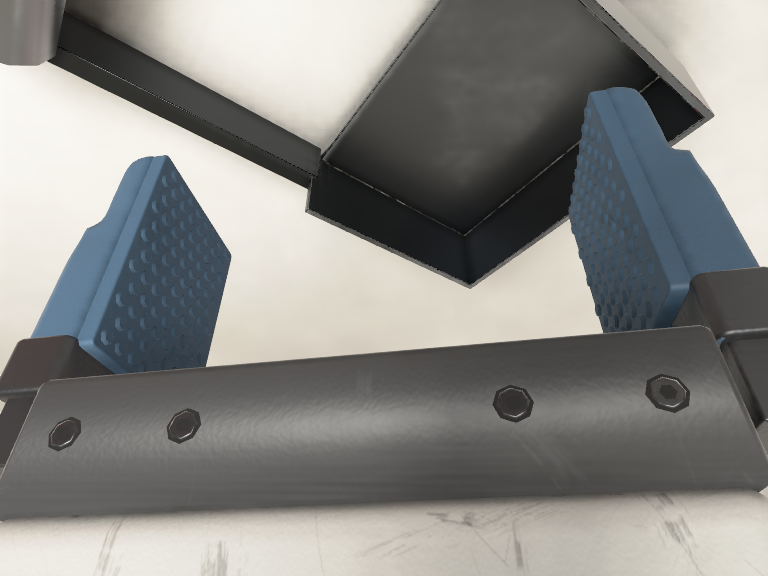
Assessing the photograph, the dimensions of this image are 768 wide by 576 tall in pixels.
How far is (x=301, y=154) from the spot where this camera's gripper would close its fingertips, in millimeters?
193

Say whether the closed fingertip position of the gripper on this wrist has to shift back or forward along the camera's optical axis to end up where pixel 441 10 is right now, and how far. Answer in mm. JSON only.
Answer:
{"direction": "forward", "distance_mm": 116}

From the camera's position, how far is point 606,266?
107 mm

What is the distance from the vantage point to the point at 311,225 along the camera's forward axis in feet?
1.24

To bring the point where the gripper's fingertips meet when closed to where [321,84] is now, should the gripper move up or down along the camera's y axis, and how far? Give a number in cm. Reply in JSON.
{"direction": "up", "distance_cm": 8.9}

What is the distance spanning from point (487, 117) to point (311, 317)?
25.8cm

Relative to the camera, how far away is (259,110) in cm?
30.1

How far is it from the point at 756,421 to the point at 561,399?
1.03 inches

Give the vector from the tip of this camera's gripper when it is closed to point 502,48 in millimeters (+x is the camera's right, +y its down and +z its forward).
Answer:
(61, -96, 131)

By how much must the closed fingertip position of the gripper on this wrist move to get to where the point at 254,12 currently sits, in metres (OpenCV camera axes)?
(-0.064, -0.112, 0.127)

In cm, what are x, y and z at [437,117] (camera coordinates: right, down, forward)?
(3.1, -9.8, 29.3)

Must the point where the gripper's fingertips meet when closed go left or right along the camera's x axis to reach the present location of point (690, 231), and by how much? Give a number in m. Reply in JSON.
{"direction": "right", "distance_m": 0.049}

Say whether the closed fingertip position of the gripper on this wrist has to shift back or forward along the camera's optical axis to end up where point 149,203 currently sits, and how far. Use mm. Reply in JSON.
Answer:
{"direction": "back", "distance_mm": 18}

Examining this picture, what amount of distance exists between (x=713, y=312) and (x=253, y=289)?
15.95 inches

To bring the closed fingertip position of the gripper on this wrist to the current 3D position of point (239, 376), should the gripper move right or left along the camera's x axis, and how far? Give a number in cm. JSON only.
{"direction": "left", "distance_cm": 1.9}

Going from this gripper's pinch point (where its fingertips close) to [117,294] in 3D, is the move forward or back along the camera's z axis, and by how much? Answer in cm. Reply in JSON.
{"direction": "back", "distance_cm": 3.2}

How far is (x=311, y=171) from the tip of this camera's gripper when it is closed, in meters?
0.19

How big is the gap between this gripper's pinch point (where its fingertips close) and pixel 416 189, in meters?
0.21

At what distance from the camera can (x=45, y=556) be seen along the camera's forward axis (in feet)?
0.20

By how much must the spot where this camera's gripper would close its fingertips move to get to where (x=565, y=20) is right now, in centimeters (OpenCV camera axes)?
(8.9, -10.5, 12.0)
